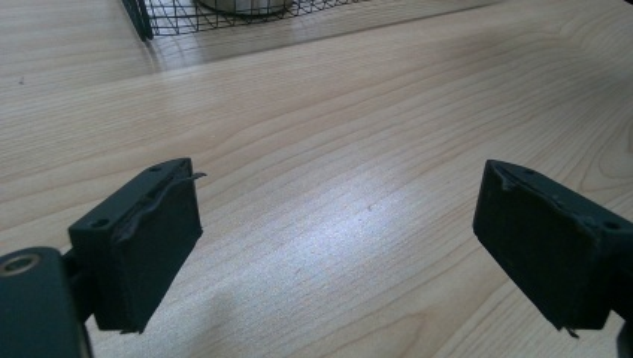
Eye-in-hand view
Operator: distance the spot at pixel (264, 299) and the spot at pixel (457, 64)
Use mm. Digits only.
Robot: 232
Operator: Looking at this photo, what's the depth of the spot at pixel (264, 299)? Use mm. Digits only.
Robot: 134
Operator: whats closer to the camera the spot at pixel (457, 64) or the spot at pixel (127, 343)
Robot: spot at pixel (127, 343)
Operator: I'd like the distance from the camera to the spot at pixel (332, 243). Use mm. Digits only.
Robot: 153
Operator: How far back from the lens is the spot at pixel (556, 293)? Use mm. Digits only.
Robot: 71
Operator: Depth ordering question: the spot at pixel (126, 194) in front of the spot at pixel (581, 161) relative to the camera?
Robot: yep
